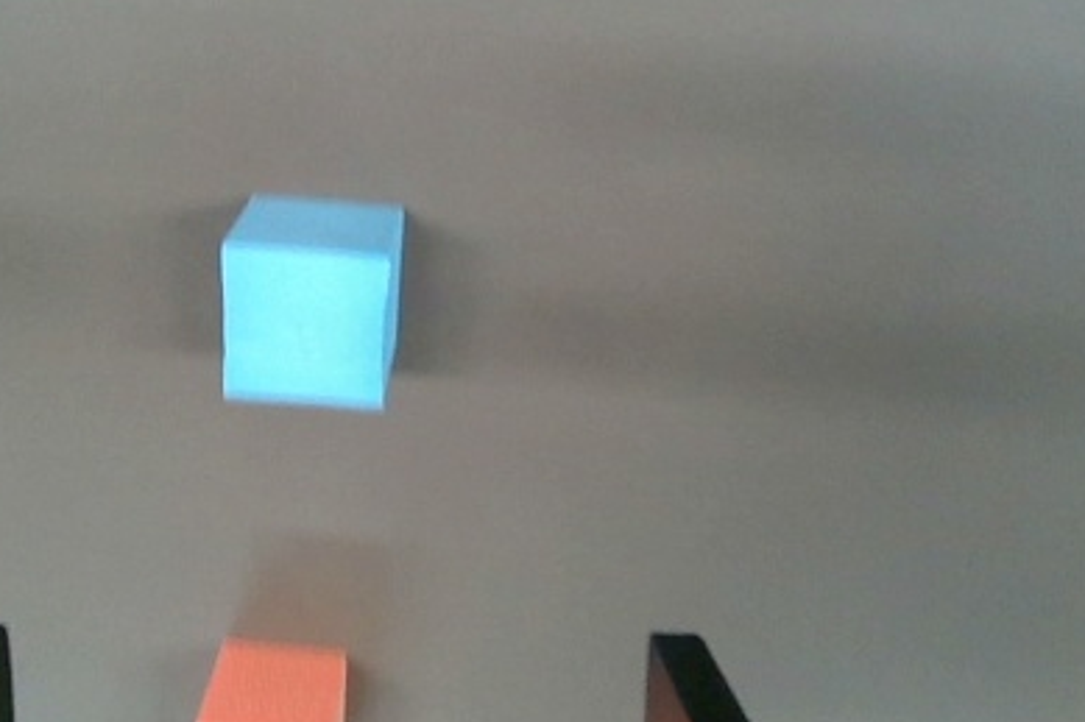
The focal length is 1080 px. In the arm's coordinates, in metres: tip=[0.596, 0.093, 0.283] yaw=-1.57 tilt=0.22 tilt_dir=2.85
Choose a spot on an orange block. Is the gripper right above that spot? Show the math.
Orange block: at (277, 698)
Spot straight below the gripper: (421, 182)
Gap right in the image ≈ -0.066 m
Gap up in the image ≈ -0.234 m
Image right, in the arm's axes = (cos(yaw), sin(yaw)) = (cos(-1.57), sin(-1.57)) = (0.001, -1.000)
Image up, in the arm's axes = (-sin(yaw), cos(yaw)) = (1.000, 0.001)
Move = gap right · image right + gap up · image up = -0.066 · (0.001, -1.000) + (-0.234) · (1.000, 0.001) = (-0.234, 0.066) m
New position = tip + move = (0.596, 0.093) + (-0.234, 0.066) = (0.362, 0.159) m
Distance to move = √((-0.234)² + 0.066²) = 0.243 m
Lined up (within 0.02 m)? 0.243 ≥ 0.02, so no
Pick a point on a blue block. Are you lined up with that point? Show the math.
Blue block: at (308, 266)
Spot straight below the gripper: (421, 182)
Gap right in the image ≈ -0.037 m
Gap up in the image ≈ -0.014 m
Image right, in the arm's axes = (cos(yaw), sin(yaw)) = (cos(-1.57), sin(-1.57)) = (0.001, -1.000)
Image up, in the arm's axes = (-sin(yaw), cos(yaw)) = (1.000, 0.001)
Move = gap right · image right + gap up · image up = -0.037 · (0.001, -1.000) + (-0.014) · (1.000, 0.001) = (-0.014, 0.037) m
New position = tip + move = (0.596, 0.093) + (-0.014, 0.037) = (0.582, 0.130) m
Distance to move = √((-0.014)² + 0.037²) = 0.040 m
Lined up (within 0.02 m)? 0.040 ≥ 0.02, so no
